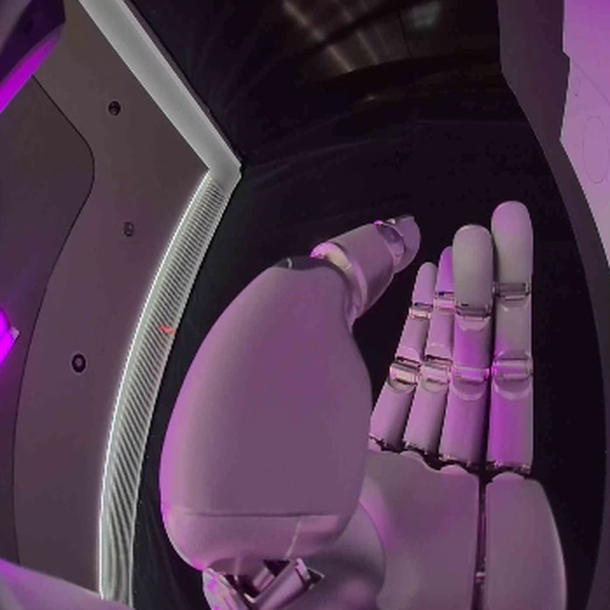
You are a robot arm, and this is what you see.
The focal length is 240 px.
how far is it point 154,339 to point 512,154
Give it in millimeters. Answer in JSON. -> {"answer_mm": 2084}
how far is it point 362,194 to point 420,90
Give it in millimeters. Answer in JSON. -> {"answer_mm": 639}
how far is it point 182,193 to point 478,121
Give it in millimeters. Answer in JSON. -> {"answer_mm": 1901}
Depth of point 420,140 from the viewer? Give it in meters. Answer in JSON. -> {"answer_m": 0.874}
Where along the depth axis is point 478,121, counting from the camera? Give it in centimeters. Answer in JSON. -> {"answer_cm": 73.1}
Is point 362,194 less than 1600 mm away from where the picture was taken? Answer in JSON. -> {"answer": true}
